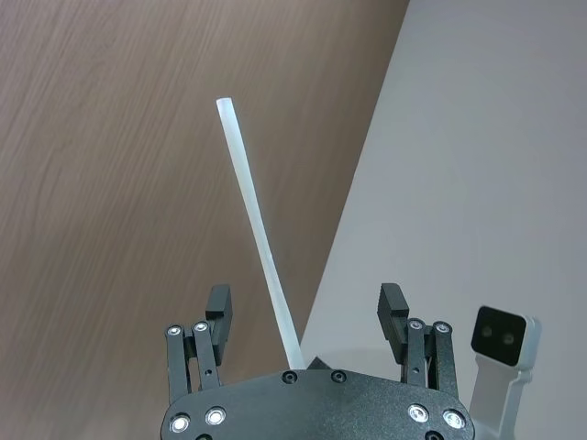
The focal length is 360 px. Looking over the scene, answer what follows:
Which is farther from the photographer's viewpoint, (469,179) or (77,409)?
(469,179)

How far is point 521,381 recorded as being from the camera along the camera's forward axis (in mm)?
283

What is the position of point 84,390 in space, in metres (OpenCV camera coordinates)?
(-0.231, 0.187, 0.397)

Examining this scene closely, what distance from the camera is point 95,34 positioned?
321 mm

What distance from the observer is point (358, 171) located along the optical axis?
89.8cm

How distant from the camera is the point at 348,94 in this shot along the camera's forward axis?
0.779m

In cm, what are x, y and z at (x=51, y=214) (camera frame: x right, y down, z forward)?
(-21.9, -0.7, 32.5)

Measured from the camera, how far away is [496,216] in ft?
2.381

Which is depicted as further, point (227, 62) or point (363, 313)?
point (363, 313)

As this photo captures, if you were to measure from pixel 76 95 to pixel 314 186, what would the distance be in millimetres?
485

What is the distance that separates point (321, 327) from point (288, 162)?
0.423 m

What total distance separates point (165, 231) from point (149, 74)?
0.588 ft

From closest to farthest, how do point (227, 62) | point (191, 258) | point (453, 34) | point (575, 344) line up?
point (227, 62) → point (191, 258) → point (575, 344) → point (453, 34)

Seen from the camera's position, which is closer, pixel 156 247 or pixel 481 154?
pixel 156 247

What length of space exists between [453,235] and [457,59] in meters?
0.419

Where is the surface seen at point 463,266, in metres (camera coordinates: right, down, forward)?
(0.350, 0.091, 0.736)

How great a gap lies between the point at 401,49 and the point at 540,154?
16.81 inches

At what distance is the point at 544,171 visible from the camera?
70.3 cm

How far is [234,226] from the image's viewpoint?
1.816 feet

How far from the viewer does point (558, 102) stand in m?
0.719

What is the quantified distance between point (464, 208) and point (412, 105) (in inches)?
11.14

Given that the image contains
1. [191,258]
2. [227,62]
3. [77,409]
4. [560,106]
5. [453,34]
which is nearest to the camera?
[77,409]

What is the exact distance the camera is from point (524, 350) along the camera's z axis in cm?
27.8
